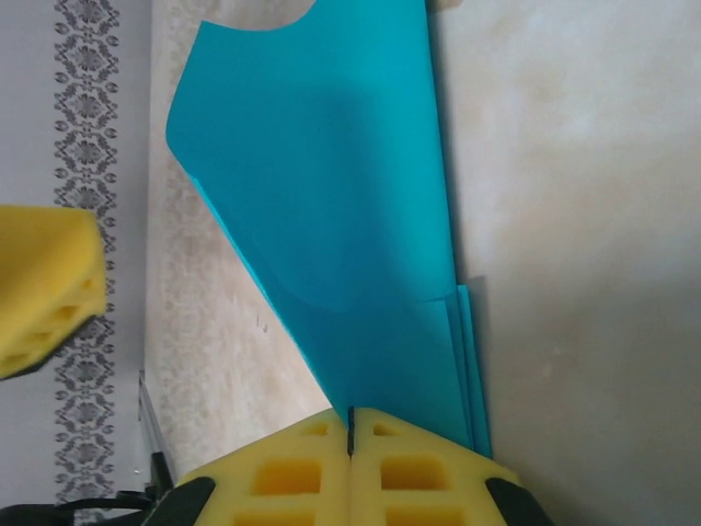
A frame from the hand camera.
**Question:** How much farther than the point at (556, 214) is the point at (383, 290) from the camera, in cm? Use a full sentence.
**Answer:** The extra depth of the point at (383, 290) over the point at (556, 214) is 2.8 cm.

**Question:** Where along the depth axis is the point at (516, 301), counting from the camera, in cm? Use a full sentence.
**Answer:** The estimated depth of the point at (516, 301) from the camera is 7.4 cm.

**Question:** How much distance lies between the point at (608, 78) and the point at (518, 181), point to point, in cm? Use a full sentence.
**Answer:** The point at (608, 78) and the point at (518, 181) are 1.9 cm apart.

